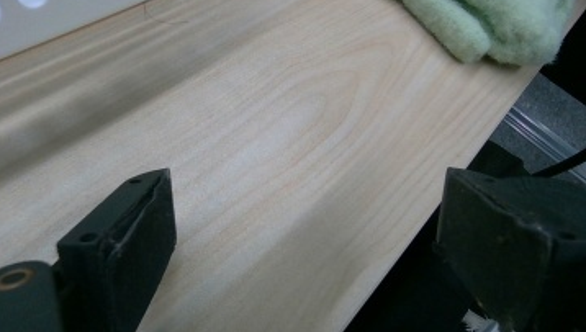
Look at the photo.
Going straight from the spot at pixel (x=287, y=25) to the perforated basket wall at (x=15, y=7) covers 10.4 centimetres.
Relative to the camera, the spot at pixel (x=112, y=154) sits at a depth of 11.7 centimetres.
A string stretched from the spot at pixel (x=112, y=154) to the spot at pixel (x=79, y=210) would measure 2.1 centimetres.
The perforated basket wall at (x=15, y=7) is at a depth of 10.9 centimetres.
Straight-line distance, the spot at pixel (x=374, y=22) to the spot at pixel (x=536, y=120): 134.2 centimetres.
